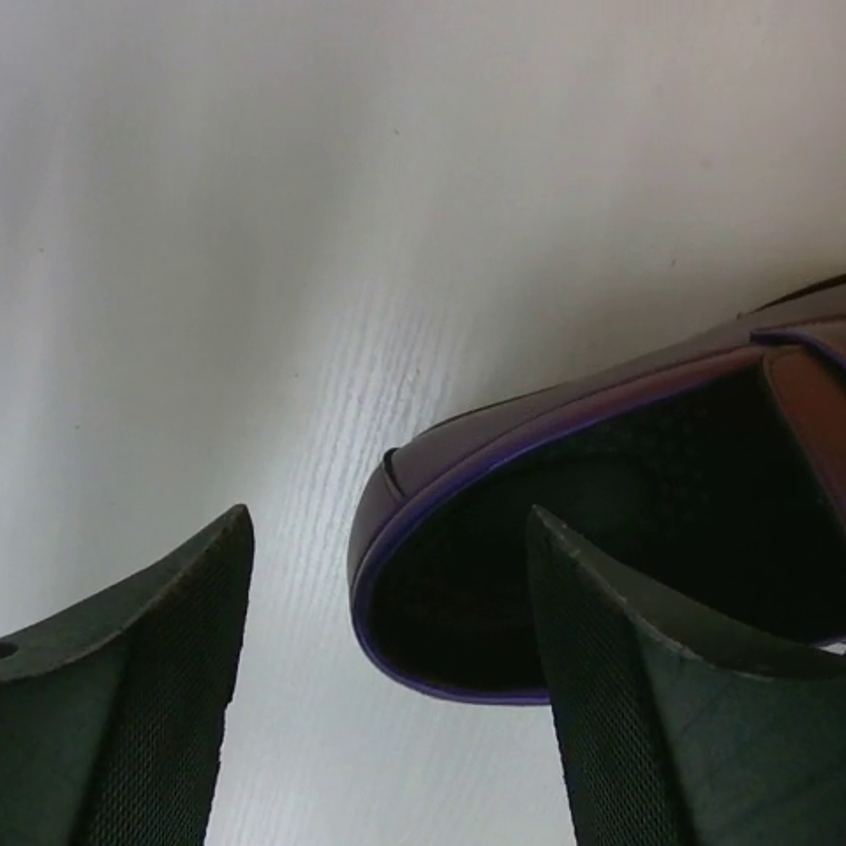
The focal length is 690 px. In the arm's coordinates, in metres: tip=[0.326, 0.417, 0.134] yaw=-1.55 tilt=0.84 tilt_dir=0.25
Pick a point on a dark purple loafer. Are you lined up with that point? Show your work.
Dark purple loafer: pixel (702, 471)
Where the gripper would land if it went straight down: (406, 505)
Offset right in the picture ~ 0.079 m
Offset up in the picture ~ 0.002 m
Picture right, in the arm's axes = (cos(yaw), sin(yaw)) = (cos(-1.55), sin(-1.55)) = (0.021, -1.000)
Picture up, in the arm's axes = (-sin(yaw), cos(yaw)) = (1.000, 0.021)
Move = offset right * picture right + offset up * picture up = 0.079 * (0.021, -1.000) + 0.002 * (1.000, 0.021) = (0.004, -0.079) m
New position = tip + move = (0.326, 0.417) + (0.004, -0.079) = (0.330, 0.338) m
Distance to move = sqrt(0.004**2 + (-0.079)**2) = 0.079 m
Lined up (within 0.02 m)? 0.079 >= 0.02, so no
